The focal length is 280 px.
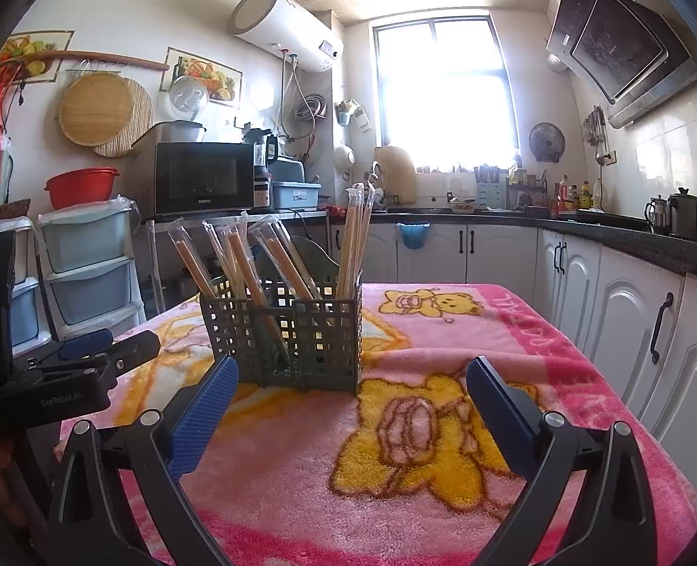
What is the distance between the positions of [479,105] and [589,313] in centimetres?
191.6

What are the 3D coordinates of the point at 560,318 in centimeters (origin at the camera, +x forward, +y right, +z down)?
(88.2, 83.6, 14.4)

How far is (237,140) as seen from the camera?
4.761 feet

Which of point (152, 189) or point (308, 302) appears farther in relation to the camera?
point (152, 189)

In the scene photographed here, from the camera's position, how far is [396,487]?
0.535 ft

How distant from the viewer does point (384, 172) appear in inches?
80.57

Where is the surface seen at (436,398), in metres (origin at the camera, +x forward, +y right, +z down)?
(0.266, 0.091, 0.120)

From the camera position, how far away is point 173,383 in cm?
29.3

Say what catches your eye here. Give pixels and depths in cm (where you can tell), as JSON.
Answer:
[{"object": "utensil caddy", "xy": [285, 337], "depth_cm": 30.5}, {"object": "white water heater", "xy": [285, 29]}, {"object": "blanket", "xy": [447, 508], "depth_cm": 13.7}]

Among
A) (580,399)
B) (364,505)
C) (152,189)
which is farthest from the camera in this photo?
(152,189)

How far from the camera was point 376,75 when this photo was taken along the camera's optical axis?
197.6 centimetres

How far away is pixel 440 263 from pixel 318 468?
148.1cm

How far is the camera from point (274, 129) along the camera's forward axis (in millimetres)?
1730

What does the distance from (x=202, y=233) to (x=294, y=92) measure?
1307 millimetres

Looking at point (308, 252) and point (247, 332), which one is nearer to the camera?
point (247, 332)

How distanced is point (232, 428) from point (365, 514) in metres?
0.15

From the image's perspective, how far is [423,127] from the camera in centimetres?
198.5

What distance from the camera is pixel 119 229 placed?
0.65m
